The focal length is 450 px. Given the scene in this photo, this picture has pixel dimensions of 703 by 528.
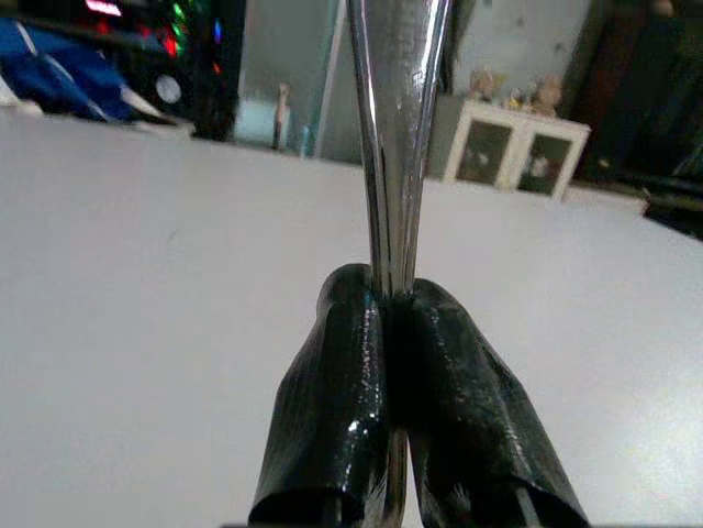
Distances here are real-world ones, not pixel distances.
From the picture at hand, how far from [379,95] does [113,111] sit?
0.909m

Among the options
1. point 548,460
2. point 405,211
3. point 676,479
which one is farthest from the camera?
point 676,479

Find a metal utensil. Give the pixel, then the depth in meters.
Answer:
(398, 133), 0.079 meters

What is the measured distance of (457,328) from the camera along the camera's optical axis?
2.84 inches

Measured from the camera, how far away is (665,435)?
23.9 cm

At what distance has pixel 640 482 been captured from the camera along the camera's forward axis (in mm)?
206

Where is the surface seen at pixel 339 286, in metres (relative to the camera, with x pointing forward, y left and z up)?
(0.083, 0.002, -0.005)

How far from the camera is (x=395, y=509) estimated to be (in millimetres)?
77

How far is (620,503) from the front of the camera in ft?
0.633

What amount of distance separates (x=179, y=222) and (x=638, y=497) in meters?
0.355

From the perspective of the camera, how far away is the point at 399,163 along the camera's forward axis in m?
0.079

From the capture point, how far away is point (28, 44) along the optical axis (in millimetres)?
820

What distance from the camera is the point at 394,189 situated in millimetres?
79

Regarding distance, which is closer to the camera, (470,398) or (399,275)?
(470,398)

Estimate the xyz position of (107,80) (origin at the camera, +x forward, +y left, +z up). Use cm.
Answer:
(86.6, 47.9, 34.8)

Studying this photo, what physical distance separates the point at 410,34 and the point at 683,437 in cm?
27.2

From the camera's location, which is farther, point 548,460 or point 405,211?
point 405,211

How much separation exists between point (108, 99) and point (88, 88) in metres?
0.041
